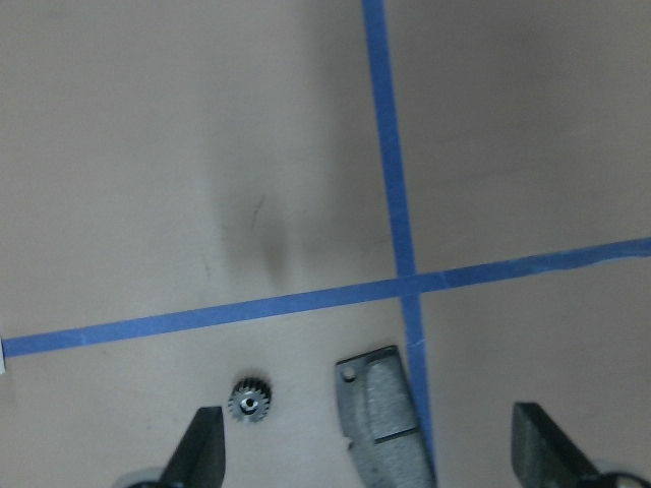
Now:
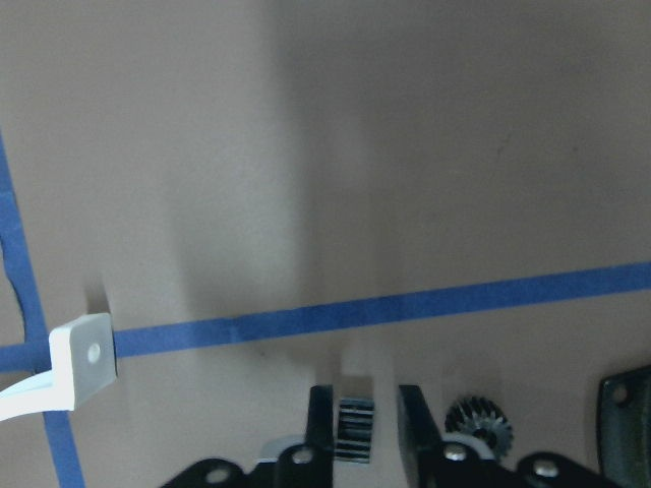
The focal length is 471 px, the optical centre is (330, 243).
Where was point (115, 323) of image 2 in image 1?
[3, 334]
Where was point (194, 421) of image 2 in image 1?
[61, 400]
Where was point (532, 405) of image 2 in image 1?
[293, 383]
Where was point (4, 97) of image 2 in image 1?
out of view
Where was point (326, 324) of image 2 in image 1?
[146, 331]
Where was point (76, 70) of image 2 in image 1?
out of view
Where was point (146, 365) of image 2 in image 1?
[26, 362]
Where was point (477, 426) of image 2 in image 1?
[249, 398]
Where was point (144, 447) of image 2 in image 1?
[28, 419]
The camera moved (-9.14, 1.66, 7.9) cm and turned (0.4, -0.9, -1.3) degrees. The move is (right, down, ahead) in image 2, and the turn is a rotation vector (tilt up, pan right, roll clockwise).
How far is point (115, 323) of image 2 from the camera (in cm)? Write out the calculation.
In image 1: (3, 334)
Lens distortion: small
Corrected for the turn = (3, 334) rotated by (-0.4, 0.9, 1.3) degrees = (11, 329)
Parallax in x = 11 - 115 = -104 px
Pixels from centre = 11 - 330 = -319 px
Depth = (focal length * move right - pixels from centre * move ahead) / parallax = (471 * (-9.14) - (-319) * 7.9) / (-104) = (-4304.94 - (-2520.1)) / (-104) = -1784.84 / (-104) = 17.2 cm
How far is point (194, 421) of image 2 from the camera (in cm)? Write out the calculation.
In image 1: (61, 400)
Lens distortion: small
Corrected for the turn = (61, 400) rotated by (-0.4, 0.9, 1.3) degrees = (67, 396)
Parallax in x = 67 - 194 = -127 px
Pixels from centre = 67 - 330 = -263 px
Depth = (focal length * move right - pixels from centre * move ahead) / parallax = (471 * (-9.14) - (-263) * 7.9) / (-127) = (-4304.94 - (-2077.7)) / (-127) = -2227.24 / (-127) = 17.5 cm
